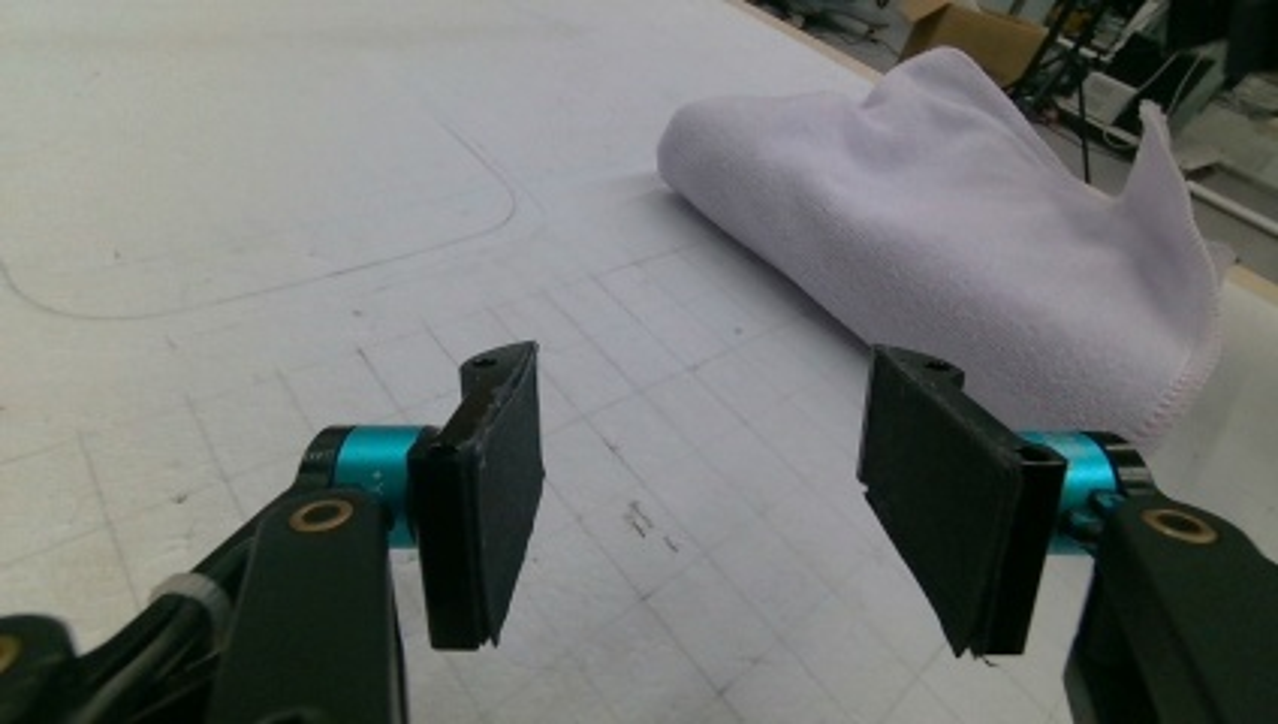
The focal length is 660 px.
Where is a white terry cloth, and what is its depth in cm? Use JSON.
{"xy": [899, 194], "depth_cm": 23.0}
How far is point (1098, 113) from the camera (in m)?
2.658
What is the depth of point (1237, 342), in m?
0.301
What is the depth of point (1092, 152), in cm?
258.1
